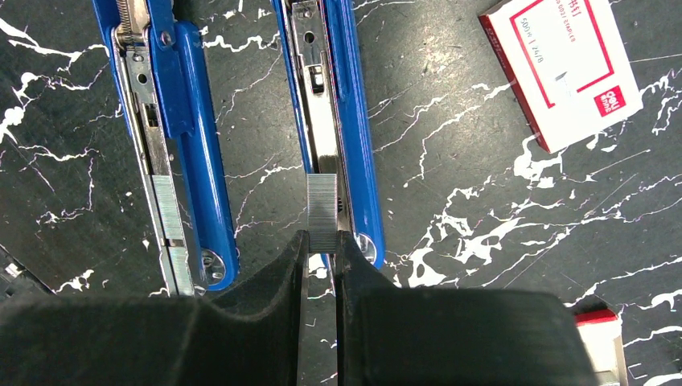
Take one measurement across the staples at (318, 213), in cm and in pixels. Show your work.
Physical span ≈ 1.3 cm
Edges: (306, 213), (337, 213)
Span in the image = 337 − 306 = 31 px
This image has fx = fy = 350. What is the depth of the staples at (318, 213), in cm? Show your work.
Distance from the camera = focal length × physical span ÷ span in the image = 350 × 1.3 ÷ 31 = 14.7 cm
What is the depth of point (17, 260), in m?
0.239
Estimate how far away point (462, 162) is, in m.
0.174
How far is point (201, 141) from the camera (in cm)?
17.4
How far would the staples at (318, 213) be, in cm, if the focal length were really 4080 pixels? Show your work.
Distance from the camera = focal length × physical span ÷ span in the image = 4080 × 1.3 ÷ 31 = 171.1 cm
